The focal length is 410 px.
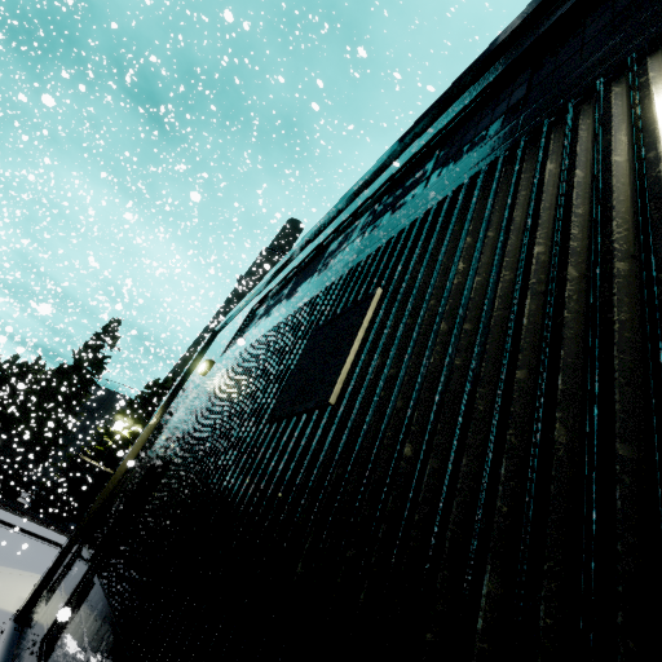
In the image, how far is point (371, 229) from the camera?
17.1ft

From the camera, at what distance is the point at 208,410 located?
6095 mm

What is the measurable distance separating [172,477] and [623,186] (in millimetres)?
5430

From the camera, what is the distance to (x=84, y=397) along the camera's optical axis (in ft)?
152

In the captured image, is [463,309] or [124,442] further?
[124,442]

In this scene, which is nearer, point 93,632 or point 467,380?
point 467,380

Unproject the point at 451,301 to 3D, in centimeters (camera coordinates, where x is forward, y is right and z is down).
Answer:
(213, 63, -15)

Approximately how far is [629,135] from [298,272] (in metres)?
6.54

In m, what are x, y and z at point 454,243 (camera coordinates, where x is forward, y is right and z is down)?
(2.53, 0.77, -0.54)

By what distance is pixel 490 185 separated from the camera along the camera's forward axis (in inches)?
102

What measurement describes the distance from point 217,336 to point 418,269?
34.4 ft

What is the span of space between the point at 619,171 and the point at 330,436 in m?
1.86

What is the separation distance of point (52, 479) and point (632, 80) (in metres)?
55.2

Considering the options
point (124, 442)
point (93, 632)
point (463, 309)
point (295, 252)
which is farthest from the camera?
point (124, 442)

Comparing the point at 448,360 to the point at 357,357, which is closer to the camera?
the point at 448,360

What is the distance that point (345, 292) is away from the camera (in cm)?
388

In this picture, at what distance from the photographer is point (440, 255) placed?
8.54 ft

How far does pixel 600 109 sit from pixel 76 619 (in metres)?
6.75

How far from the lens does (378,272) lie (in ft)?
11.3

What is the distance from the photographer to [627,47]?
2.18 meters

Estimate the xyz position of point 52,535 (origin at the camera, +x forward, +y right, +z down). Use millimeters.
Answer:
(26333, -17099, 12543)

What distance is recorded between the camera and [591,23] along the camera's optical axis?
3.24 meters

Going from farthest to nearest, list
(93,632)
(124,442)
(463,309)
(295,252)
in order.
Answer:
1. (124,442)
2. (295,252)
3. (93,632)
4. (463,309)
